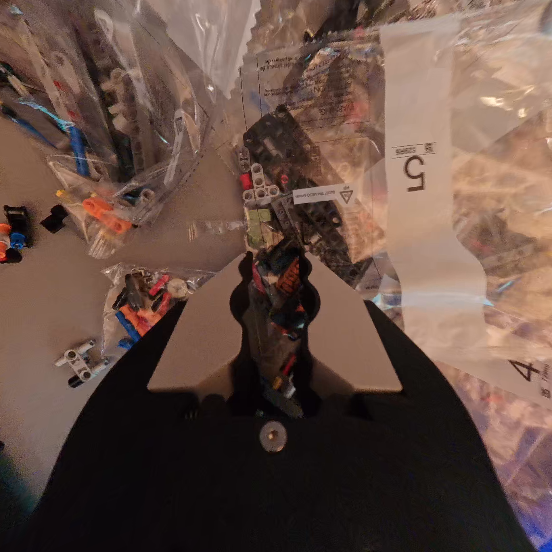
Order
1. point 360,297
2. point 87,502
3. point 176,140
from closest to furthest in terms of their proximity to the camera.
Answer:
1. point 87,502
2. point 360,297
3. point 176,140

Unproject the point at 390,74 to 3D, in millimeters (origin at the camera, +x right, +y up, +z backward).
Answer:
(65, 114, -131)

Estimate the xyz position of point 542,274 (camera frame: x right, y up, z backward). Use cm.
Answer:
(16.3, 0.1, -14.2)

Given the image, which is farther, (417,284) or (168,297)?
(168,297)

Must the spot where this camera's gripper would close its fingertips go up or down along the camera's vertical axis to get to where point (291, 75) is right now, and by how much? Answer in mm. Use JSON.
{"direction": "up", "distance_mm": 107}

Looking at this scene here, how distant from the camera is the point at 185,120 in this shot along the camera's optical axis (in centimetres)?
12.2

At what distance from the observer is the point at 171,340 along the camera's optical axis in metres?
0.076

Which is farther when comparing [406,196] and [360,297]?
[406,196]

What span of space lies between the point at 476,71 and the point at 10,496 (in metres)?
0.391

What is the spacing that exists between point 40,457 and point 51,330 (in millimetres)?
87

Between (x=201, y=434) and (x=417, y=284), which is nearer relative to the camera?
(x=201, y=434)

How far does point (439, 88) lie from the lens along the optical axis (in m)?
0.132

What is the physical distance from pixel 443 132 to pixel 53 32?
0.232 m

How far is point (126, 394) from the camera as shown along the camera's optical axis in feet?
0.198

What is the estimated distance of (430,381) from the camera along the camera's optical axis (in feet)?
0.212

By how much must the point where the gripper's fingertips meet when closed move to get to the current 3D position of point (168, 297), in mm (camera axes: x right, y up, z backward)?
(-72, -29, -2)

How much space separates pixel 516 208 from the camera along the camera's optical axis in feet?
0.505

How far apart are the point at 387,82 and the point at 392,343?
0.146 metres

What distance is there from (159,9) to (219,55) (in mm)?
26

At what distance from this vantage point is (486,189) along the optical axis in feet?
0.492

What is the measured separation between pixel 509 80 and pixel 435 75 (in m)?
0.045

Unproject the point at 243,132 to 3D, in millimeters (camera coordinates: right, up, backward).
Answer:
(-21, 92, -148)

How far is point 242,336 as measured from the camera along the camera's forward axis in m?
0.077

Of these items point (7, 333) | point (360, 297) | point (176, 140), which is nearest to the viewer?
point (360, 297)

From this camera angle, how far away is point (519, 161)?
0.488 ft

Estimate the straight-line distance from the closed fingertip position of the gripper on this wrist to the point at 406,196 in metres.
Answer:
0.086

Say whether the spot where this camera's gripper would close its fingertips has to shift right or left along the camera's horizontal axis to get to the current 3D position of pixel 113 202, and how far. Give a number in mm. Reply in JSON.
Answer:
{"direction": "left", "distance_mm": 95}
